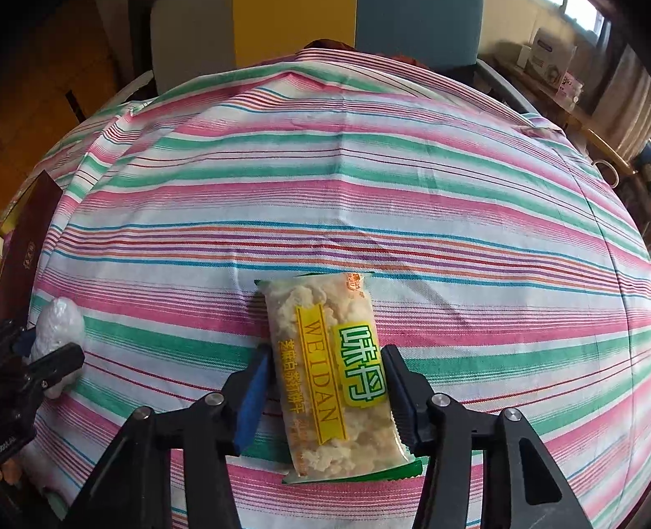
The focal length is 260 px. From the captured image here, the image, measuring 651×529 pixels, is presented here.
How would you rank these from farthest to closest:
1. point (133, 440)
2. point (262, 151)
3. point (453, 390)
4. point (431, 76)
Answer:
point (431, 76) > point (262, 151) > point (453, 390) > point (133, 440)

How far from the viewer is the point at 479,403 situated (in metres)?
0.101

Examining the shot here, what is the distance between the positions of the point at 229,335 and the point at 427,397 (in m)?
0.098

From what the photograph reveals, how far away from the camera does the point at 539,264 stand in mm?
143

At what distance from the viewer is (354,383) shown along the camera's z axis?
0.093 metres

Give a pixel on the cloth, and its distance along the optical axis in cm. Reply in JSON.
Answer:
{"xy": [369, 200], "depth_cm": 16.5}

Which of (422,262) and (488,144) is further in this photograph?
(488,144)

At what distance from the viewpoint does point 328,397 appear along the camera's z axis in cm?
9.2

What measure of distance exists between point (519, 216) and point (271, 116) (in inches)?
9.66

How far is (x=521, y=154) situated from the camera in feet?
0.695

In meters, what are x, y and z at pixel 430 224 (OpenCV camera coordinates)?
(0.069, -0.027, 0.157)

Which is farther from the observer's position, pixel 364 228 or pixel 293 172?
pixel 293 172

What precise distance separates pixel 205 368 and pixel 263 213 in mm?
100

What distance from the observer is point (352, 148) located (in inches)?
7.57

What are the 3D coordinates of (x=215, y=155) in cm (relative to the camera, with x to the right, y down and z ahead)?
(-9.5, -9.7, 19.3)

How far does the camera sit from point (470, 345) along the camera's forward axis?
0.117 m

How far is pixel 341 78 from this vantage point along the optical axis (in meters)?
0.242

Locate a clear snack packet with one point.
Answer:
(331, 374)

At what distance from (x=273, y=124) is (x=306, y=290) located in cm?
18.0
